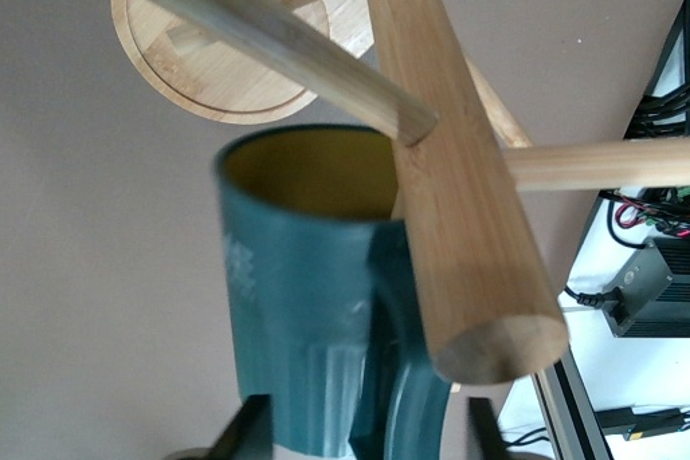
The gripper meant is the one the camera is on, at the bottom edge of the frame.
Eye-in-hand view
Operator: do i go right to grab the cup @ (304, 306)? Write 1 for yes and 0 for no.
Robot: 0
